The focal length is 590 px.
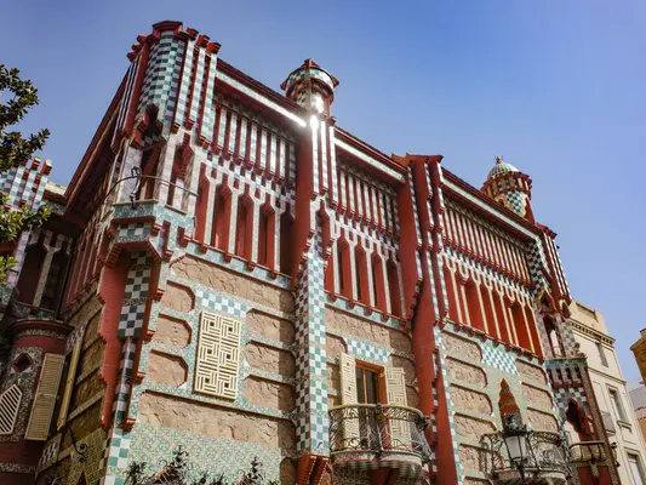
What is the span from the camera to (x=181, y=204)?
38.0 ft

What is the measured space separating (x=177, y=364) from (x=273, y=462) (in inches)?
98.1

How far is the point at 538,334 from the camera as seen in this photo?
60.8 feet

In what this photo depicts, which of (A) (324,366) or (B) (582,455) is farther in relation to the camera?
(B) (582,455)

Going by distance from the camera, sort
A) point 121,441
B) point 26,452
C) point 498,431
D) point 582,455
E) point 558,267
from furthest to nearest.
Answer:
point 558,267, point 582,455, point 498,431, point 26,452, point 121,441

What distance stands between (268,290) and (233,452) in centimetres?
349

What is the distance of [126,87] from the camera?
45.0 ft

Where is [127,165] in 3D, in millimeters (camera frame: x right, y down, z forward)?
(-3854, -1521, 11718)

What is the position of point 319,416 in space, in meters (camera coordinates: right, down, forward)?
(-0.07, 3.33, 11.29)

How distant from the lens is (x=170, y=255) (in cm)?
1067

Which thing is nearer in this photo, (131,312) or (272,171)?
(131,312)

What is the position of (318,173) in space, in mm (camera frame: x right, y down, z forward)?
(-115, -1639, 14114)

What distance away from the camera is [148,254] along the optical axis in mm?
11004

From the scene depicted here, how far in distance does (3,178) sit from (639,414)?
2906cm

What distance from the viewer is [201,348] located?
1076 centimetres

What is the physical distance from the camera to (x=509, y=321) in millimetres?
17903

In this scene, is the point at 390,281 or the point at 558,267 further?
the point at 558,267

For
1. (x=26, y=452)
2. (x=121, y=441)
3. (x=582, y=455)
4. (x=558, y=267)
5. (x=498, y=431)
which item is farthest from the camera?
(x=558, y=267)

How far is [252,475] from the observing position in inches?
401

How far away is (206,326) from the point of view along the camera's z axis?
11032mm

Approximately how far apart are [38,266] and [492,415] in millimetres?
11801

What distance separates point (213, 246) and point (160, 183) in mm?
1715

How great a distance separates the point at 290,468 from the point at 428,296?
585 cm
